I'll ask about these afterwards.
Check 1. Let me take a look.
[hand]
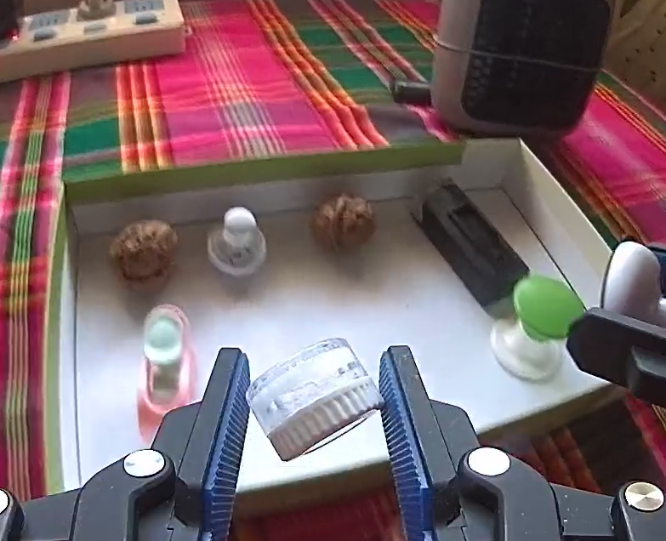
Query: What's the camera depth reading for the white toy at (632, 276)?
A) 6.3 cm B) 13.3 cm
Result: B)
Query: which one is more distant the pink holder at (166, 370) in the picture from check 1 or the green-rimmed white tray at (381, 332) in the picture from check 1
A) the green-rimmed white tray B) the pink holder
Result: A)
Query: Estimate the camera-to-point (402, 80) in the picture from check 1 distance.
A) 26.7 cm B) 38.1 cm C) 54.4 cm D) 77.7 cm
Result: B)
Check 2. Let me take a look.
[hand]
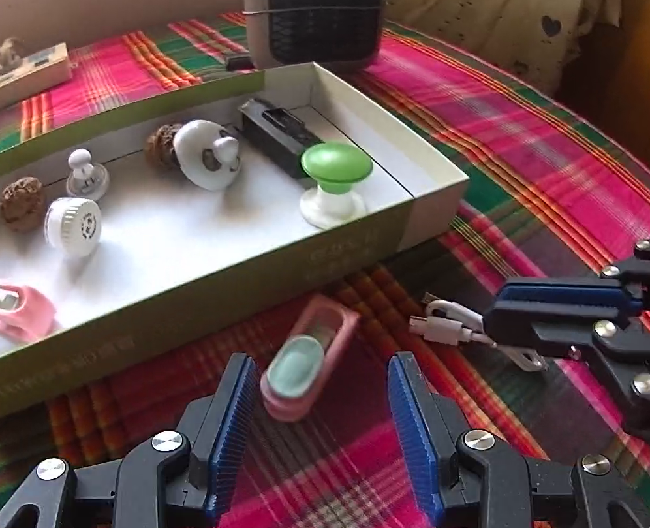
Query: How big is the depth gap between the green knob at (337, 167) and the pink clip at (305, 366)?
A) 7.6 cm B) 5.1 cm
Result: B)
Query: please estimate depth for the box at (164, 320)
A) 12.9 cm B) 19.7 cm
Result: A)
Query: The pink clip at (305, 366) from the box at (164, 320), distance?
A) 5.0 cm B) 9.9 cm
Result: A)
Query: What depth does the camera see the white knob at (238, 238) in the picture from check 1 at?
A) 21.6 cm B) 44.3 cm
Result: A)
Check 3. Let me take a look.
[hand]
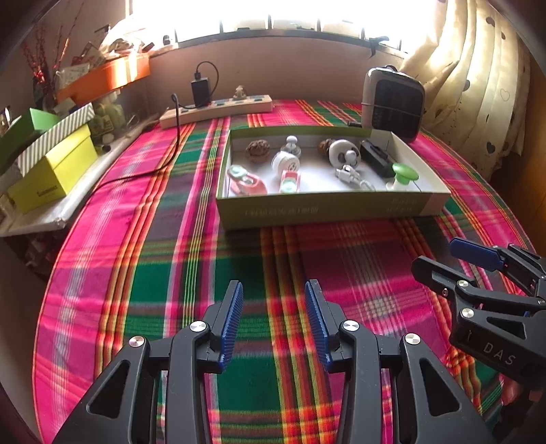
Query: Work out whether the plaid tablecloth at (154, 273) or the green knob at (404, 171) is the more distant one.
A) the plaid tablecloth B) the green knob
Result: B)
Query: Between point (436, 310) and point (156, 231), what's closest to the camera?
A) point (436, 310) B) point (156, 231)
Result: A)
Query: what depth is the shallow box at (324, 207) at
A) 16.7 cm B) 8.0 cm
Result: A)
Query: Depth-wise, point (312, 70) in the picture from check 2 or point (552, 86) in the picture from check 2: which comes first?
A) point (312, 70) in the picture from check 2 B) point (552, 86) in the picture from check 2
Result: A)
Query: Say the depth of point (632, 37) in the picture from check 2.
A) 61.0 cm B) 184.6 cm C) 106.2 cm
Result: A)
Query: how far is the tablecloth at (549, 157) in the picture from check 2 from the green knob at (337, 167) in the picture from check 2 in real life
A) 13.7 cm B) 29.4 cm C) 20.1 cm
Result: C)
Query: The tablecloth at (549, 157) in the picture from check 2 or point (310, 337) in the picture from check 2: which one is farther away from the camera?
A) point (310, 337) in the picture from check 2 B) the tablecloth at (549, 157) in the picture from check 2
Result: B)
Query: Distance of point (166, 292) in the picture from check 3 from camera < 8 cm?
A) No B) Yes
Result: A)
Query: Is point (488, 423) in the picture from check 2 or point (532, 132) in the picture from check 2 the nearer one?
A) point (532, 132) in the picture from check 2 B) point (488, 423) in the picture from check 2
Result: B)
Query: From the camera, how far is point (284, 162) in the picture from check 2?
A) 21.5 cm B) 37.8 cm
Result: A)
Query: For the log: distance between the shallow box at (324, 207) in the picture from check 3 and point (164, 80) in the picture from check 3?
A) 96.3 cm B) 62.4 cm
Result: B)
